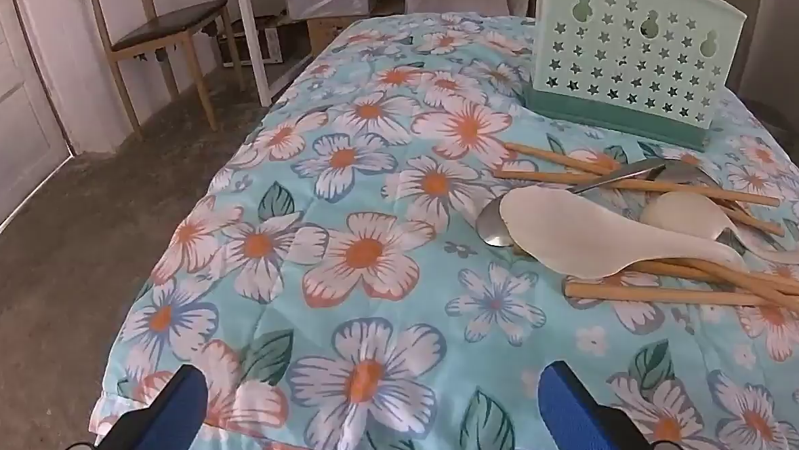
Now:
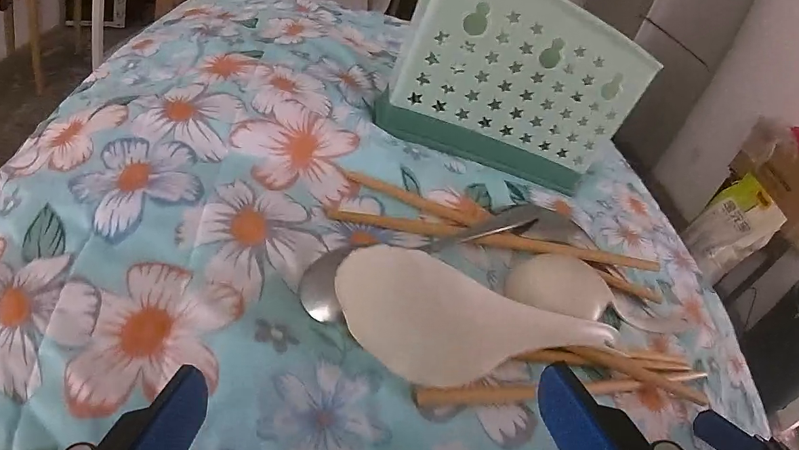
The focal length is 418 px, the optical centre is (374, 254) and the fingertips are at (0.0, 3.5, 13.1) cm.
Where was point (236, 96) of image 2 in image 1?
[410, 96]
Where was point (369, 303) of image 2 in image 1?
[526, 223]
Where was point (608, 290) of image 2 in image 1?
[729, 221]
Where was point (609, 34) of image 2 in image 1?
out of view
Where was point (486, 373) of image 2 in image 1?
[619, 274]
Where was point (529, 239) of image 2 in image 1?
[657, 182]
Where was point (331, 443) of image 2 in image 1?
[500, 320]
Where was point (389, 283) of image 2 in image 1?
[539, 211]
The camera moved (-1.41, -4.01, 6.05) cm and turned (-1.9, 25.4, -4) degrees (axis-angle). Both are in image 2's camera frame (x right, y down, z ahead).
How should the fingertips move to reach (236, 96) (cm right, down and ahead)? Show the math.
In image 1: (410, 96)
Lens distortion: too large to triangulate
Depth by eye ≈ 23.3 cm
Right of the camera ≈ -8.5 cm
Down from the camera ≈ -9.7 cm
From the fingertips = (right, down, depth) - fingertips = (-8.5, -9.7, 23.3) - (0.0, 3.5, 13.1) = (-8.5, -13.2, 10.2) cm
Between the fingers? no
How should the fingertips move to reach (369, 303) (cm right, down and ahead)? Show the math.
In image 1: (526, 223)
Lens distortion: small
With the camera's turn undone = (526, 223) rotated by (1.9, -25.4, 4) degrees = (337, 215)
Shift in y = 215 - 303 = -88 px
Pixels from centre = 215 - 254 = -39 px
Depth = (focal length · move down - pixels from centre · move ahead) / shift = (418 · (-4.01) - (-39) · 6.05) / (-88) = (-1676.18 - (-235.95)) / (-88) = -1440.23 / (-88) = 16.4 cm
Right of the camera = (x - centre x) · depth / focal length = (369 - 374) · 16.4 / 418 = -0.2 cm
Down from the camera = (y - centre y) · depth / focal length = (303 - 254) · 16.4 / 418 = 1.9 cm
From the fingertips = (right, down, depth) - fingertips = (-0.2, 1.9, 16.4) - (0.0, 3.5, 13.1) = (-0.2, -1.6, 3.3) cm
Between the fingers? no
